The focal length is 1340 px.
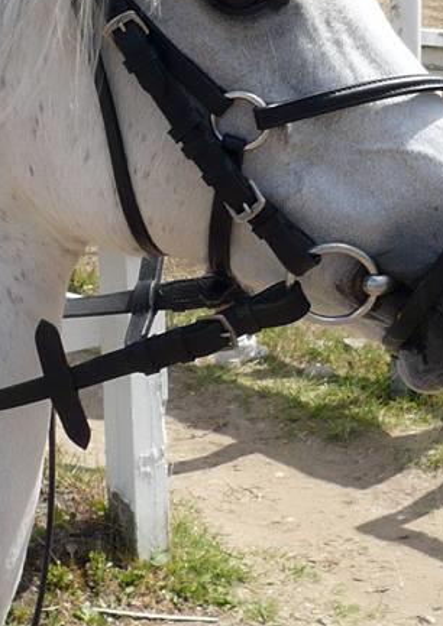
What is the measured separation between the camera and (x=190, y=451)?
578 cm

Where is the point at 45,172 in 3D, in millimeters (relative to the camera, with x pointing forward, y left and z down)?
(1842, 244, -194)

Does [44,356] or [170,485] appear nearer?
[44,356]

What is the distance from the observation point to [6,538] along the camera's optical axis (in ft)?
6.68

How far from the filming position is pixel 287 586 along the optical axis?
4.72 meters

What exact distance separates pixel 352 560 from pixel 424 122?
334cm

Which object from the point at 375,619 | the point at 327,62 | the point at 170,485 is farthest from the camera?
the point at 170,485

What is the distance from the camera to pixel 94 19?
69.3 inches

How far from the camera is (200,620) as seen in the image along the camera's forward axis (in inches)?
176

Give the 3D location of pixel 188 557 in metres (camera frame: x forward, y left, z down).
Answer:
(4.78, 0.12, 0.84)

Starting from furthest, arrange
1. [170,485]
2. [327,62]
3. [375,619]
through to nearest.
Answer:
[170,485]
[375,619]
[327,62]

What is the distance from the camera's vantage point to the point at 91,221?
6.11 feet

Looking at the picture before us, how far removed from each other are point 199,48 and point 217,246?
27cm

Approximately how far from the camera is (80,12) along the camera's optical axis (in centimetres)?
175

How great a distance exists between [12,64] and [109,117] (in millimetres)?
162

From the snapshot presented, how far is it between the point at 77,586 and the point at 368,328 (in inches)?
115

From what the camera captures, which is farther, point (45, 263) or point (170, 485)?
point (170, 485)

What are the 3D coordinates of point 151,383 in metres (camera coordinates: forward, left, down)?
(4.60, 0.24, 0.24)

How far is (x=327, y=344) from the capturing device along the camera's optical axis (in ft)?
22.0

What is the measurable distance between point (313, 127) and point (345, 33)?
0.45ft

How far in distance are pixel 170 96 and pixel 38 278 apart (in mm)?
372

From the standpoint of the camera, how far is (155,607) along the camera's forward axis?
453 cm
